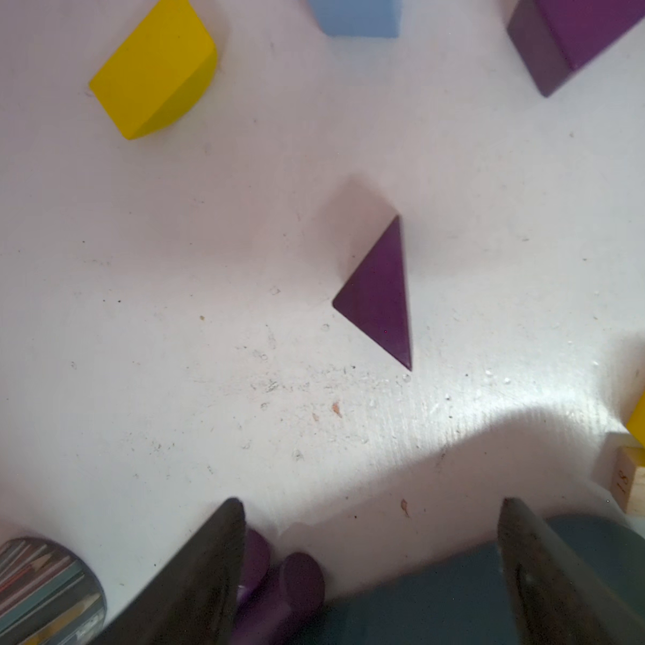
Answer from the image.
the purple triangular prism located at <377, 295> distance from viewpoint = 13.8 cm
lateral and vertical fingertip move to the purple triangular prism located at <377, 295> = Right: 0.2 cm; up: 3.2 cm
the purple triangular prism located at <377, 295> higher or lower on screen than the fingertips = Higher
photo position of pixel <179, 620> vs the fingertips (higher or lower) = Lower
